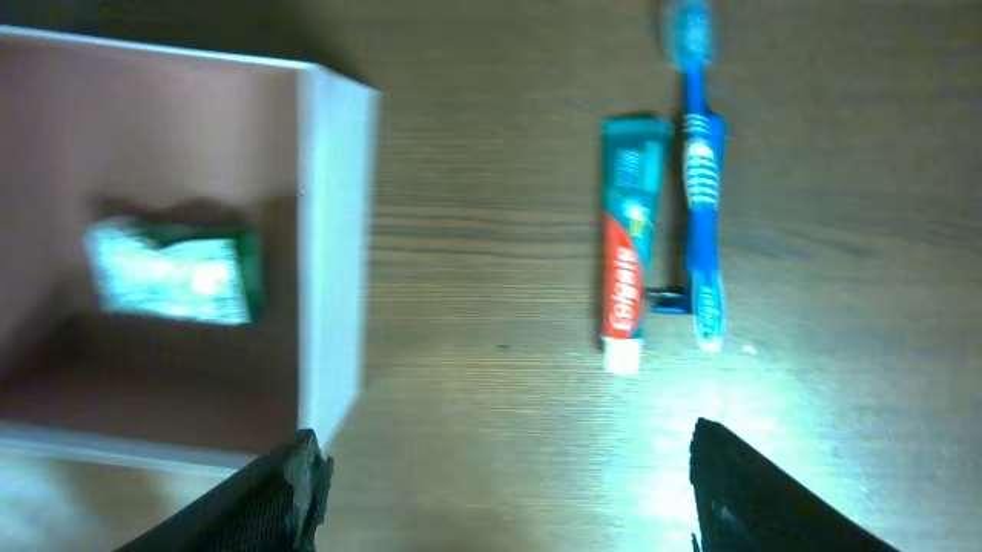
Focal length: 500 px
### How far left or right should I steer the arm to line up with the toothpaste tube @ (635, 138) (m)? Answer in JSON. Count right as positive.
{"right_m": 0.080}

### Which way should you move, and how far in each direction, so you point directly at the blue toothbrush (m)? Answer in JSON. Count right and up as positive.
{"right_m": 0.111, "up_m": 0.021}

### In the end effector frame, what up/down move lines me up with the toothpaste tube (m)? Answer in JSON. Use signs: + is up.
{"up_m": 0.026}

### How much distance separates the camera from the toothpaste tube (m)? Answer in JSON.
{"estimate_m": 0.272}

